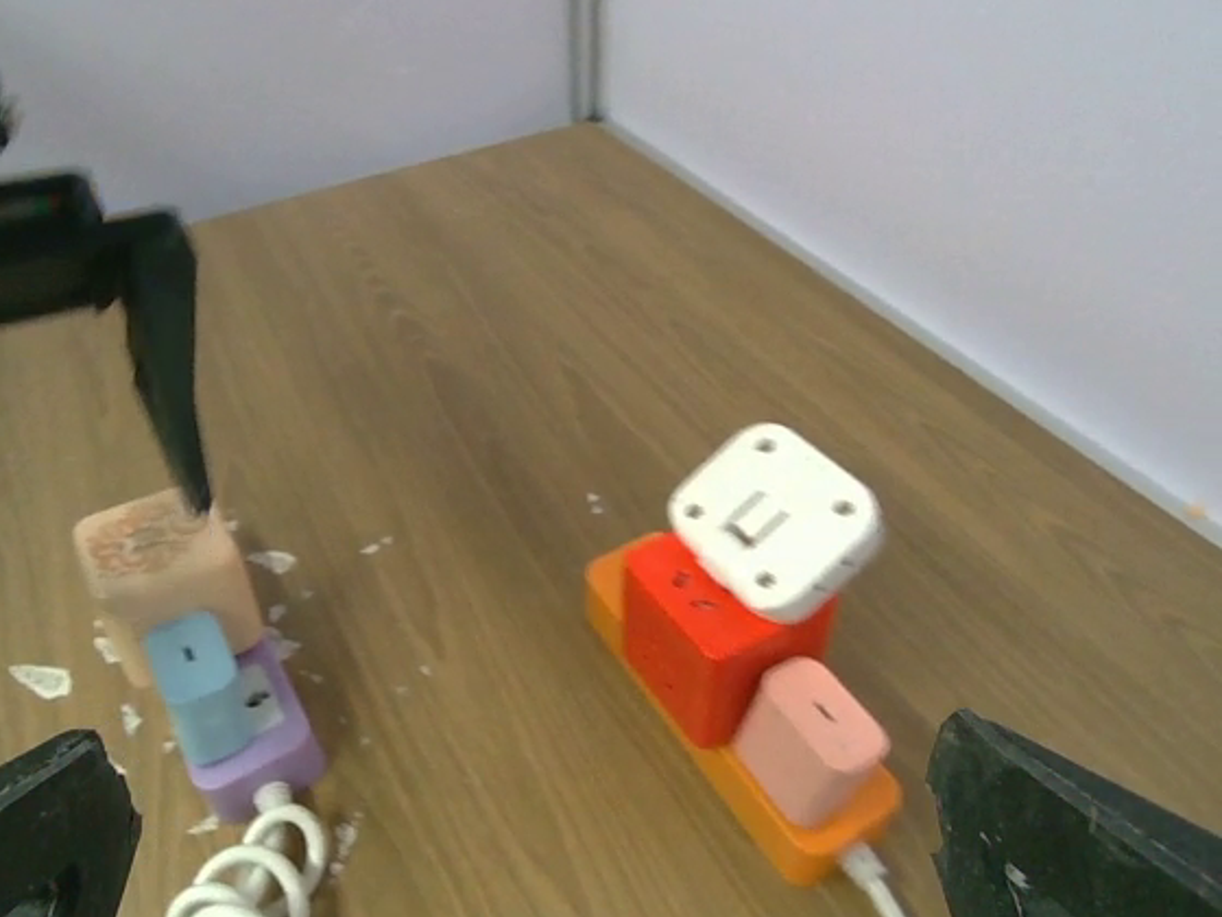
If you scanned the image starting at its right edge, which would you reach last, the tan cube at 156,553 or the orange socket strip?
The tan cube
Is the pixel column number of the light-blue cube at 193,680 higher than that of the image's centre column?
No
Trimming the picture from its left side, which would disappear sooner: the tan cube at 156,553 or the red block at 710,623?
The tan cube
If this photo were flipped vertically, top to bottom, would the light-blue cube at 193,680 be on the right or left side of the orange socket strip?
Left
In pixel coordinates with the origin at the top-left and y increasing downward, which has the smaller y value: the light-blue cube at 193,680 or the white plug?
The white plug
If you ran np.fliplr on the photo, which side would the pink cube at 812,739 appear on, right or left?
Left
